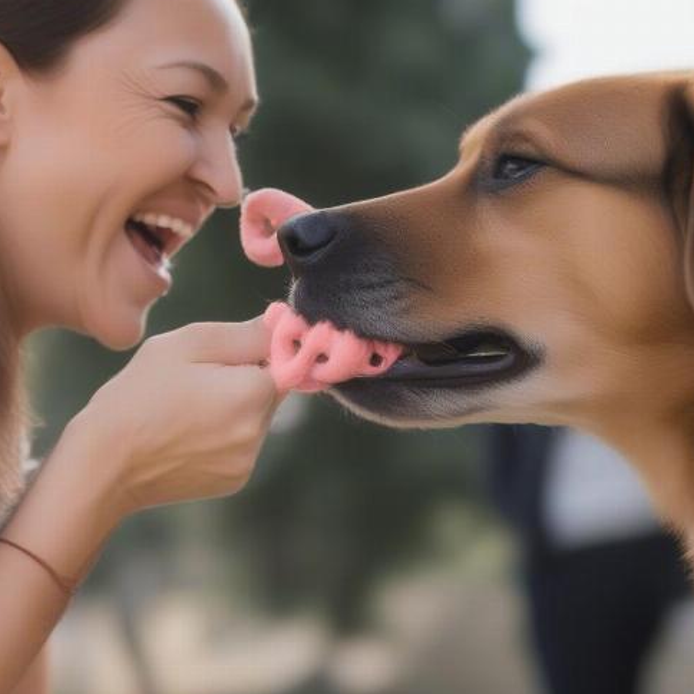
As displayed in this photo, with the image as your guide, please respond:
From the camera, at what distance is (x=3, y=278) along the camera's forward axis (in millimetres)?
2350

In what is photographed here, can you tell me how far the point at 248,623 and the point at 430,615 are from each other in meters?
1.69

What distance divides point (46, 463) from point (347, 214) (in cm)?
70

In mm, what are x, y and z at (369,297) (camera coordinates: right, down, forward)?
(35, -78, 2365)

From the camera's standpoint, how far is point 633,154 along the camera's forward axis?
7.85 ft

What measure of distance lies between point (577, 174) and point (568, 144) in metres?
0.05

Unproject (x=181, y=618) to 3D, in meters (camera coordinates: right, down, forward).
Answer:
(-1.66, 2.72, 14.93)

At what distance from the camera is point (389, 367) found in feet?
7.88

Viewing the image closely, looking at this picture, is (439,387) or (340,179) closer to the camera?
(439,387)

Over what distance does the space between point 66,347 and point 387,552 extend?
3.44 m

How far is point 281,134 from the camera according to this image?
13.0 metres

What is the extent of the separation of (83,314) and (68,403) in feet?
35.2

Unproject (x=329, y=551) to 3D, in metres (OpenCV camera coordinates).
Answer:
(-0.16, 1.85, 13.55)

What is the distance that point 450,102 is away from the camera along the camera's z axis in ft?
44.0

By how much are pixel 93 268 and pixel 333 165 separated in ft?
35.4

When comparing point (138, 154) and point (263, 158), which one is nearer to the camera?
point (138, 154)

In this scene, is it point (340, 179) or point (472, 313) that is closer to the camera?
point (472, 313)

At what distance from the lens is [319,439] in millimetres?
13585

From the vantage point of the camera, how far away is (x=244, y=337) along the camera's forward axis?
2116mm

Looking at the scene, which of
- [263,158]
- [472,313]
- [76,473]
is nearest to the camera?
[76,473]

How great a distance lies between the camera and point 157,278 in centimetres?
246

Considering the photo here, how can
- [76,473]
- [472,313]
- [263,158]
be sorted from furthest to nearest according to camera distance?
1. [263,158]
2. [472,313]
3. [76,473]

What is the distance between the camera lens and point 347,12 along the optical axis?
13632mm
